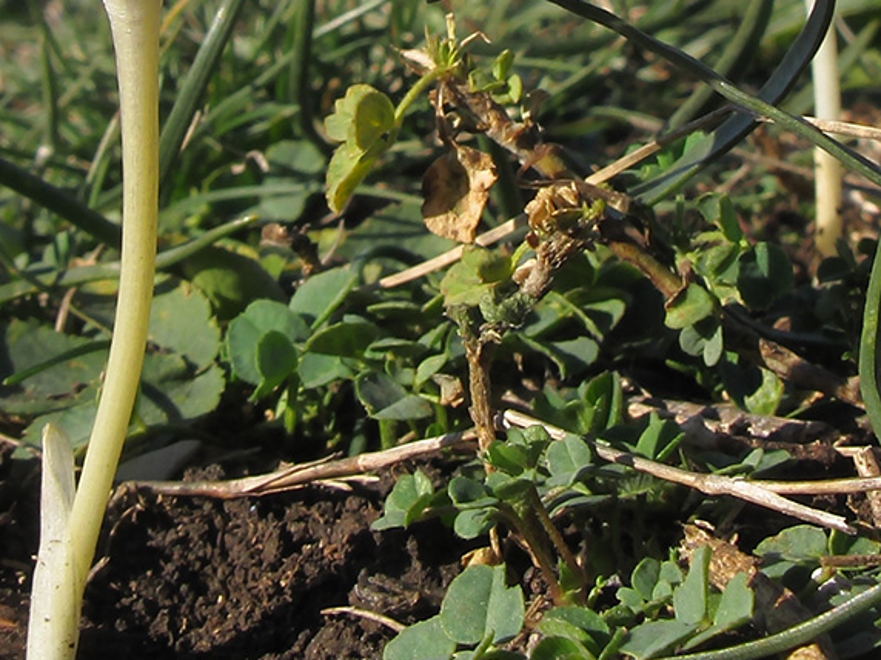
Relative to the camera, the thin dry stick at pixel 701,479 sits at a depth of 24.2 cm.
